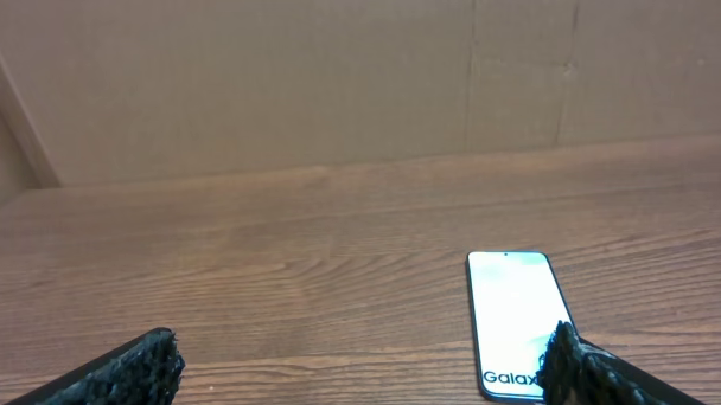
How far must the arm move sideways so the gripper is aligned with the phone @ x=518, y=308 in cm?
Just about 12.1 centimetres right.
Advance the TCP 8 centimetres along its approach direction: would it remain short of the phone @ x=518, y=308? Answer yes or no.
Yes
